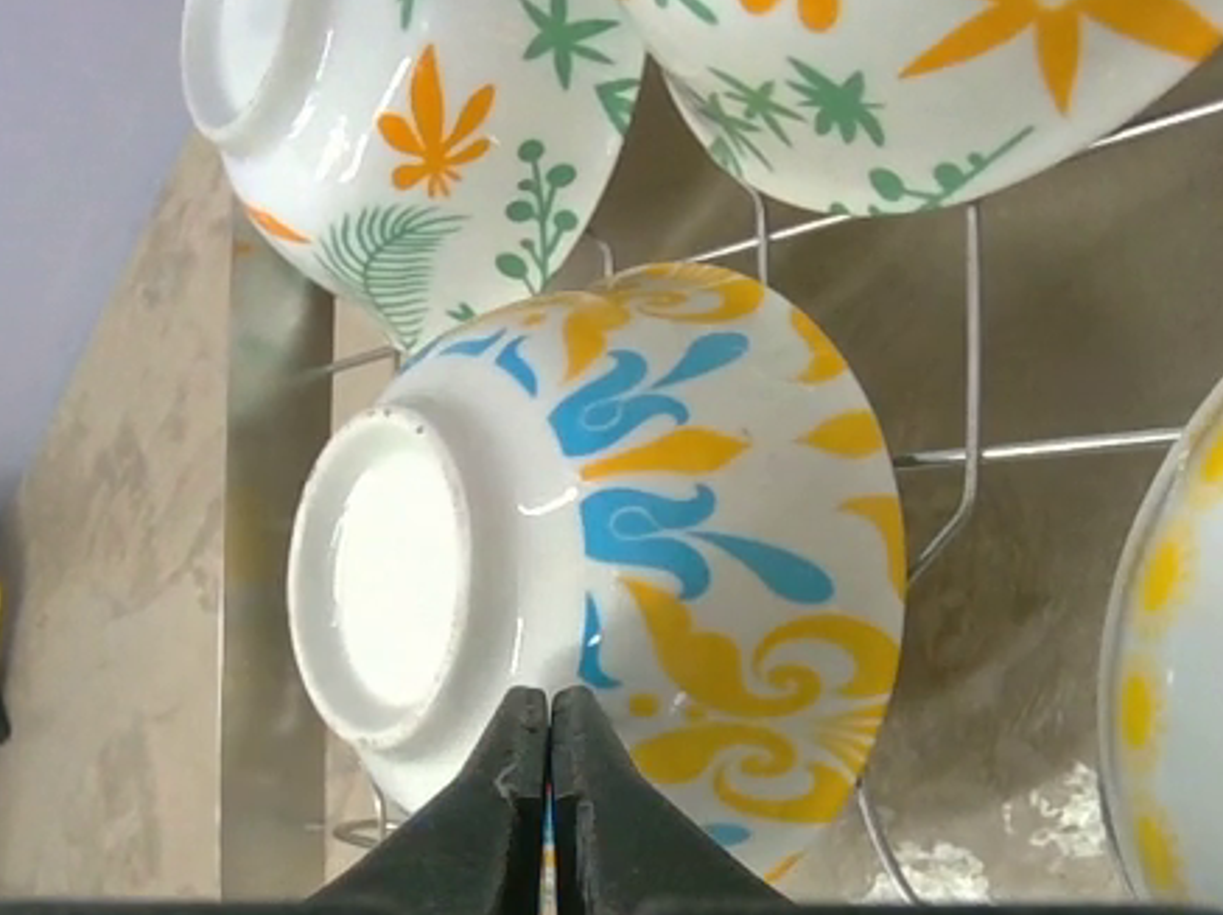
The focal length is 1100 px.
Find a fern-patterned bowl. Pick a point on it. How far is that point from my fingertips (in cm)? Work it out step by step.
Where the fingertips would meet: pixel (550, 714), depth ≈ 15.0 cm
Fern-patterned bowl: pixel (412, 79), depth ≈ 19.5 cm
Forward = object depth − fingertip depth = 19.5 − 15.0 = 4.5 cm
Right of the fingertips ≈ -2.5 cm
Down from the fingertips ≈ -10.8 cm
Total distance = √(forward² + right² + down²) = √(4.5² + (-2.5)² + (-10.8)²) = 12.0 cm
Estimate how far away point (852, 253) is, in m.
0.23
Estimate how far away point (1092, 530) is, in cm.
18.8
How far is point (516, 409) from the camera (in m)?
0.16
